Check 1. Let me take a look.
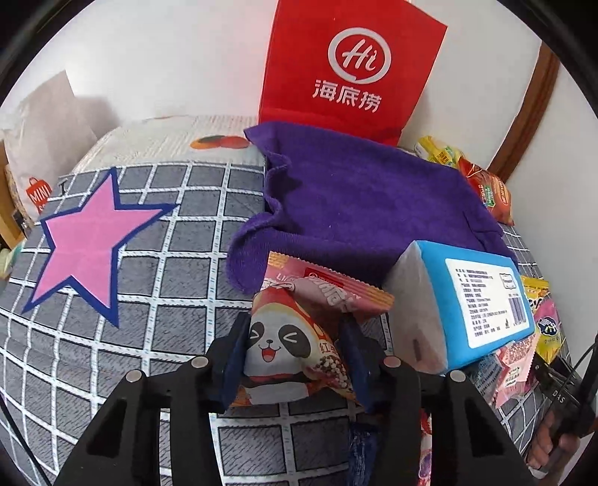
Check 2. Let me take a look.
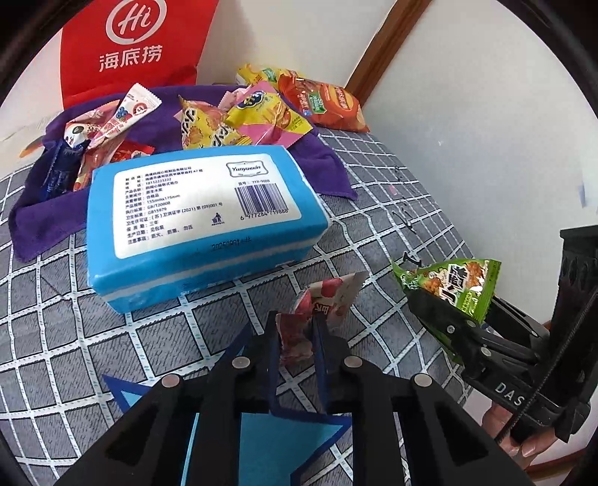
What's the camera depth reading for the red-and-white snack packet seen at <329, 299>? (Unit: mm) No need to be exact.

~130 millimeters.

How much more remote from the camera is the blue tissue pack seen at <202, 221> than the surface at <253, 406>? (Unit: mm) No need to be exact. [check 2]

~54 millimeters.

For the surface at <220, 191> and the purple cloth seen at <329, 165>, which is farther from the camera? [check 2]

The purple cloth seen at <329, 165>.

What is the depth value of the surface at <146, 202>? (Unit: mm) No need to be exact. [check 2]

~107 millimeters.

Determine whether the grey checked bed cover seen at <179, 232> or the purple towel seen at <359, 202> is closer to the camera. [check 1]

The grey checked bed cover.

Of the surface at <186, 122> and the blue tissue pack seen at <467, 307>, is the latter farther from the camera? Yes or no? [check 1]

No.

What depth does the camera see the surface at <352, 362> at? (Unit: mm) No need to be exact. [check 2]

~75 millimeters.

